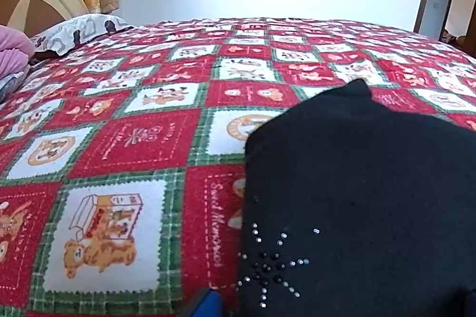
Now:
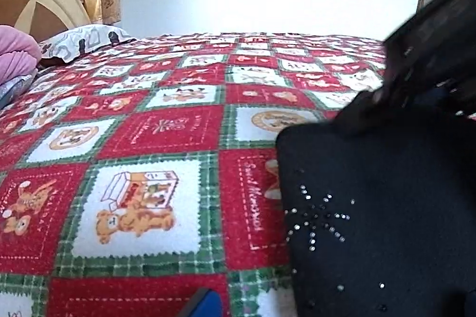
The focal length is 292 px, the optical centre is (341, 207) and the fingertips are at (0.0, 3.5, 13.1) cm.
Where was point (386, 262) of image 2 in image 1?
[352, 314]
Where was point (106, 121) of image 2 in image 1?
[84, 130]
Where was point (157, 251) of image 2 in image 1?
[118, 288]
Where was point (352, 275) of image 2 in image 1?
out of view
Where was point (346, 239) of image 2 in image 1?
[302, 293]
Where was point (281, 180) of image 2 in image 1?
[244, 207]
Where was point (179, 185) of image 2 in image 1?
[143, 211]
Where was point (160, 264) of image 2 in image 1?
[121, 303]
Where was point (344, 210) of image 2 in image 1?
[303, 253]
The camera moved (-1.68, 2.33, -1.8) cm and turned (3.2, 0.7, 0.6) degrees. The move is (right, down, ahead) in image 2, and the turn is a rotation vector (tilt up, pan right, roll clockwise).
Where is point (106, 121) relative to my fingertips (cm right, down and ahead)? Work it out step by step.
In image 1: (84, 130)
Lens distortion: noticeable, but triangulation still works here
Corrected for the turn = (84, 130) rotated by (-3.2, -0.7, -0.6) degrees = (80, 149)
Parallax in y = 149 - 121 = 28 px
Pixels from centre = 149 - 207 = -58 px
Depth = (focal length · move down - pixels from centre · move ahead) / parallax = (292 · 2.33 - (-58) · (-1.8)) / 28 = (680.36 - 104.4) / 28 = 575.96 / 28 = 20.6 cm
Right of the camera ≈ -22.8 cm
Down from the camera ≈ -8.4 cm
Offset = (right, down, depth) - fingertips = (-22.8, -8.4, 20.6) - (0.0, 3.5, 13.1) = (-22.8, -11.9, 7.5) cm
Between the fingers? no
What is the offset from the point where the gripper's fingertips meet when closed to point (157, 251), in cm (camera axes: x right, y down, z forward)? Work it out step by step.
In image 1: (118, 288)
Lens distortion: too large to triangulate
Depth ≈ 11.6 cm
Right of the camera ≈ -8.6 cm
Down from the camera ≈ 2.0 cm
Offset = (right, down, depth) - fingertips = (-8.6, 2.0, 11.6) - (0.0, 3.5, 13.1) = (-8.6, -1.5, -1.5) cm
Between the fingers? no
